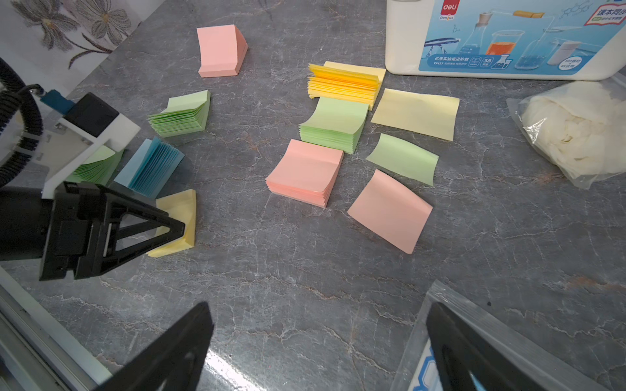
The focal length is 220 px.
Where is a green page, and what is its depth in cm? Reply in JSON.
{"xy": [396, 155], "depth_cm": 28.3}
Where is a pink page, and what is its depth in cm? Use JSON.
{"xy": [388, 208], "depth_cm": 25.2}
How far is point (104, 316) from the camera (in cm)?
26.9
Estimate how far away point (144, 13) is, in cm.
60.4
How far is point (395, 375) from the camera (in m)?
0.196
